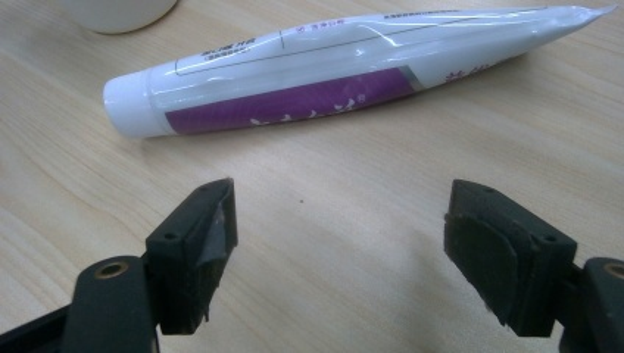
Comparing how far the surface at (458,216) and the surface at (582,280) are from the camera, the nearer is the surface at (582,280).
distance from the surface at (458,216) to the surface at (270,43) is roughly 9.5 centimetres
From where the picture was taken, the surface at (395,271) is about 11.8 centimetres away.
